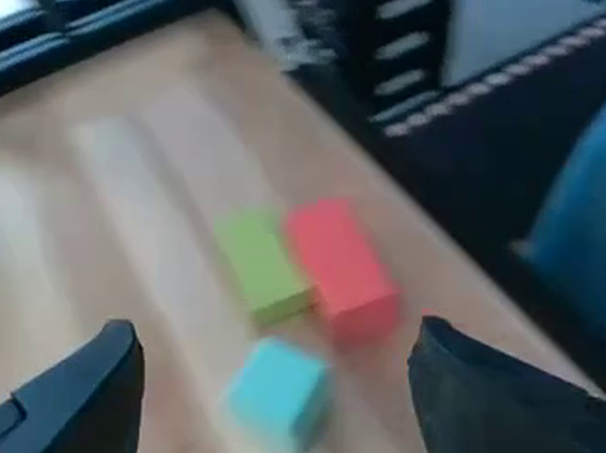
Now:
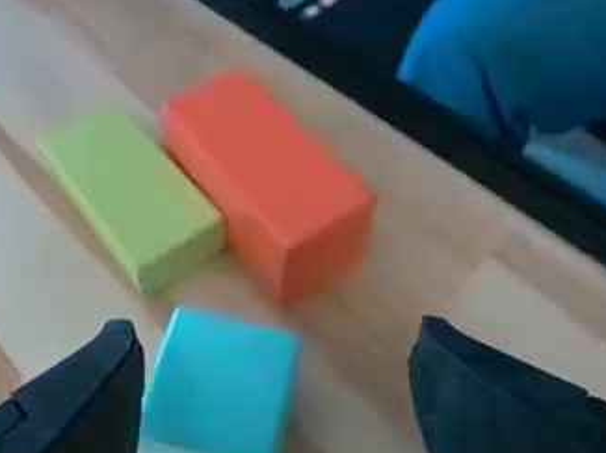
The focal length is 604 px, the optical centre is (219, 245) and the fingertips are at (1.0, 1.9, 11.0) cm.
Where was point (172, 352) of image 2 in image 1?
[253, 363]
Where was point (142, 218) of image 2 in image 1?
[261, 282]
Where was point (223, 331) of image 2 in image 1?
[285, 356]
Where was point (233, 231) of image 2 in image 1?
[314, 297]
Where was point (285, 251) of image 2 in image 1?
[335, 315]
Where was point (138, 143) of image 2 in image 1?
[269, 235]
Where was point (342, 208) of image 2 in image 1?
[376, 297]
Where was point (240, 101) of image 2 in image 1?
[333, 221]
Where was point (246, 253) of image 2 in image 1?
[319, 312]
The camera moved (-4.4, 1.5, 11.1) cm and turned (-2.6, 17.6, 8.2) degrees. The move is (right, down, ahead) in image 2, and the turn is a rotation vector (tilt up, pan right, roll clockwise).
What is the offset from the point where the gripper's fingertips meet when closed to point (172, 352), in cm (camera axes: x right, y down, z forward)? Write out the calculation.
Match in image 1: (253, 363)
Lens distortion: small
Corrected for the turn = (253, 363) rotated by (2.6, -17.6, -8.2) degrees = (80, 345)
Disparity in x = 80 - 172 = -92 px
Pixels from centre = 80 - 219 = -139 px
Depth = (focal length * move right - pixels from centre * move ahead) / disparity = (604 * (-4.4) - (-139) * 11.1) / (-92) = (-2657.6 - (-1542.9)) / (-92) = -1114.7 / (-92) = 12.1 cm
Right of the camera = (x - centre x) * depth / focal length = (172 - 219) * 12.1 / 604 = -0.9 cm
Down from the camera = (y - centre y) * depth / focal length = (352 - 245) * 12.1 / 604 = 2.1 cm
From the fingertips = (right, down, depth) - fingertips = (-0.9, 2.1, 12.1) - (1.0, 1.9, 11.0) = (-1.9, 0.2, 1.1) cm
Is that point where the fingertips would close? maybe
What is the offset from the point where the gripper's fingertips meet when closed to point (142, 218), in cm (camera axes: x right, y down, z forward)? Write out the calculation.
Match in image 1: (261, 282)
Lens distortion: small
Corrected for the turn = (261, 282) rotated by (2.6, -17.6, -8.2) degrees = (76, 262)
Disparity in x = 76 - 142 = -66 px
Pixels from centre = 76 - 219 = -143 px
Depth = (focal length * move right - pixels from centre * move ahead) / disparity = (604 * (-4.4) - (-143) * 11.1) / (-66) = (-2657.6 - (-1587.3)) / (-66) = -1070.3 / (-66) = 16.2 cm
Right of the camera = (x - centre x) * depth / focal length = (142 - 219) * 16.2 / 604 = -2.1 cm
Down from the camera = (y - centre y) * depth / focal length = (218 - 245) * 16.2 / 604 = -0.7 cm
From the fingertips = (right, down, depth) - fingertips = (-2.1, -0.7, 16.2) - (1.0, 1.9, 11.0) = (-3.1, -2.6, 5.2) cm
Is that point where the fingertips would close? no
